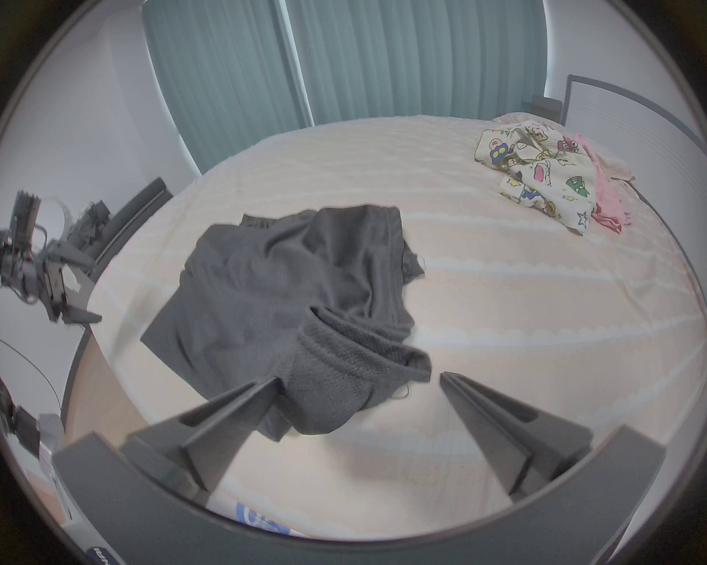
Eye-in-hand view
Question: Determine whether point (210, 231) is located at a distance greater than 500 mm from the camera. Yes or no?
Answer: no

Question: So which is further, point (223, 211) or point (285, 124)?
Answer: Point (285, 124) is further away.

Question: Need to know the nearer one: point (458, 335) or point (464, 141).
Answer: Looks like point (458, 335).

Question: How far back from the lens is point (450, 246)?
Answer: 191 mm, roughly.

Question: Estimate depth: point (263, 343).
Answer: The camera is 129 mm from point (263, 343).

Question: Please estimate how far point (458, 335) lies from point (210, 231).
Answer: Roughly 344 mm.

